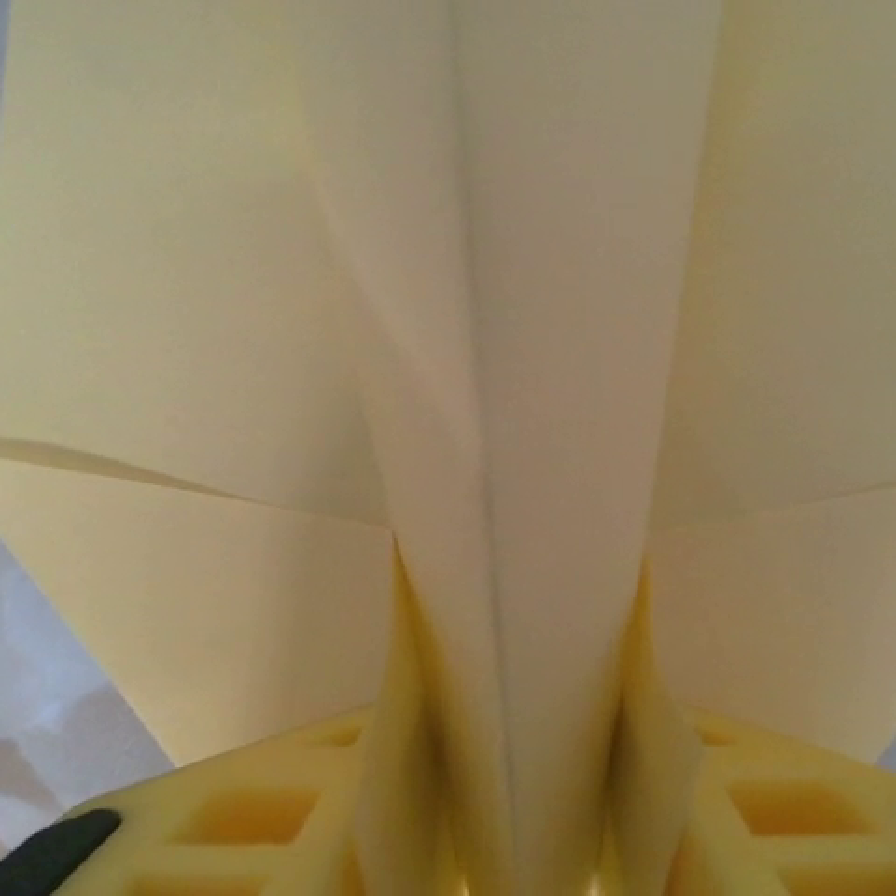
To be aimed dead at the paper plane located at x=499, y=374, I should move in my camera view up.
